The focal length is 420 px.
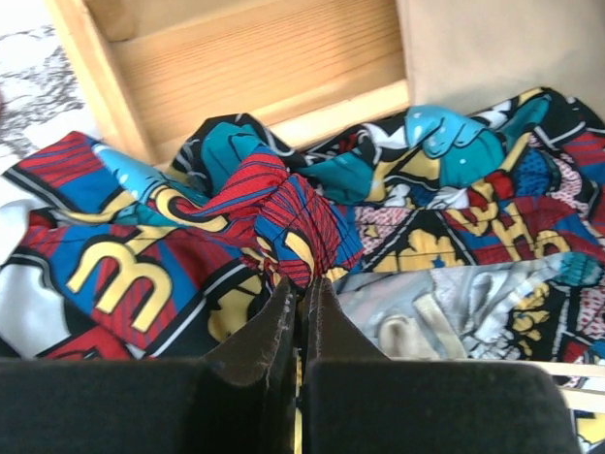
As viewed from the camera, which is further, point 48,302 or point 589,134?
point 589,134

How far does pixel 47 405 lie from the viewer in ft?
0.105

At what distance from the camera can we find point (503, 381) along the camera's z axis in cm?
3.2

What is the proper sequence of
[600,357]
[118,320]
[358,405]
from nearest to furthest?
[358,405]
[118,320]
[600,357]

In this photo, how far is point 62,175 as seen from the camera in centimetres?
18.7

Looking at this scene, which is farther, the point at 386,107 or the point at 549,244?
the point at 549,244

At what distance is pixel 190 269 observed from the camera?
18.1 cm

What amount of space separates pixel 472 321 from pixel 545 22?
0.626 feet

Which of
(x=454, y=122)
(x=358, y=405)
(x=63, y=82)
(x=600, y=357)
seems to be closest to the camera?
(x=358, y=405)

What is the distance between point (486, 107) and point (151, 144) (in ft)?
0.657

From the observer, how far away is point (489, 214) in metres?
0.257

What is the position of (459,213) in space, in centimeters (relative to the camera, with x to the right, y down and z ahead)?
(9.9, -0.8, 25.8)

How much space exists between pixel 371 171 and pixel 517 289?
0.461 feet

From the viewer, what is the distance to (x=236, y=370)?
71mm

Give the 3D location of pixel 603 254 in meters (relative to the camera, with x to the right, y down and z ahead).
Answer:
(0.197, 0.018, 0.260)

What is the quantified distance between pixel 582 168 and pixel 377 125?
0.492ft

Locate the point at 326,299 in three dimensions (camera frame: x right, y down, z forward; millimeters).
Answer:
(7, 20, 117)

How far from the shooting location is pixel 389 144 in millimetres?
218

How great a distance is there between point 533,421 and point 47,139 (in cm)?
27.6

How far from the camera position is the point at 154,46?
25.0cm

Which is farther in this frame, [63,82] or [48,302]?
[63,82]

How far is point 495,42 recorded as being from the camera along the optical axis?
23.7 cm

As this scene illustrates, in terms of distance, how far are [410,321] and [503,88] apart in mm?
154
